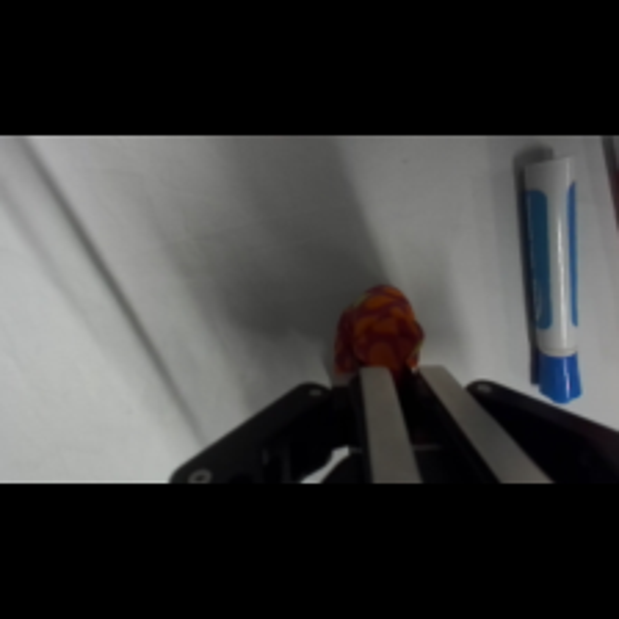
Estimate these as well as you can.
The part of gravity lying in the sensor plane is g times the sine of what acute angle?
About 15°

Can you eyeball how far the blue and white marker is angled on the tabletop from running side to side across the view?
About 76°

